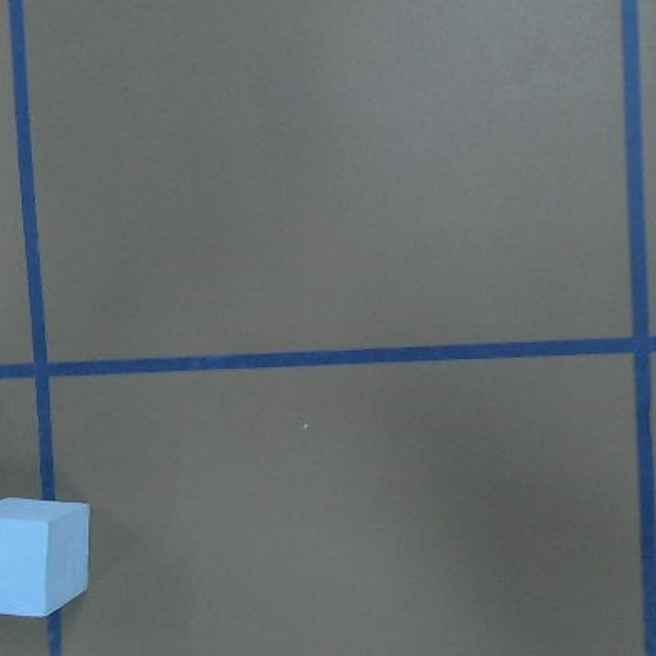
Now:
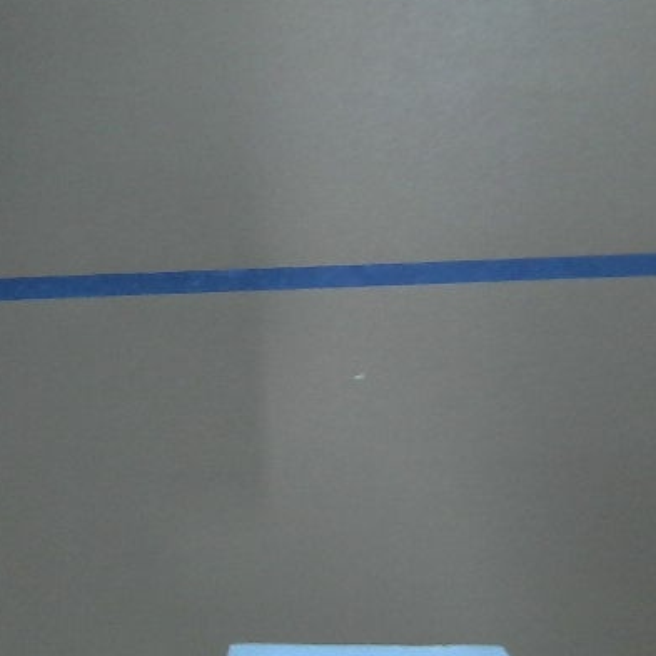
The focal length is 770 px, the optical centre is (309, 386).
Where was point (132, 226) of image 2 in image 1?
[161, 318]
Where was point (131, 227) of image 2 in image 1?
[160, 319]
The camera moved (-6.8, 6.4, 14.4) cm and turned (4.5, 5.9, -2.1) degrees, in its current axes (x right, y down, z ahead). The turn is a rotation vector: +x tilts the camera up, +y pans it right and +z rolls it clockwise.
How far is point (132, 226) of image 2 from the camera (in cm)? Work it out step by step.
Match in image 1: (161, 318)
Lens distortion: small
With the camera's turn undone = (161, 318) rotated by (-4.5, -5.9, 2.1) degrees = (79, 371)
Parallax in y = 371 - 226 = 145 px
Pixels from centre = 371 - 386 = -15 px
Depth = (focal length · move down - pixels from centre · move ahead) / parallax = (770 · 6.4 - (-15) · 14.4) / 145 = (4928 - (-216)) / 145 = 5144 / 145 = 35.5 cm
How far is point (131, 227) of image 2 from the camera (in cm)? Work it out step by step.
Match in image 1: (160, 319)
Lens distortion: small
With the camera's turn undone = (160, 319) rotated by (-4.5, -5.9, 2.1) degrees = (78, 372)
Parallax in y = 372 - 227 = 145 px
Pixels from centre = 372 - 386 = -14 px
Depth = (focal length · move down - pixels from centre · move ahead) / parallax = (770 · 6.4 - (-14) · 14.4) / 145 = (4928 - (-201.6)) / 145 = 5129.6 / 145 = 35.4 cm
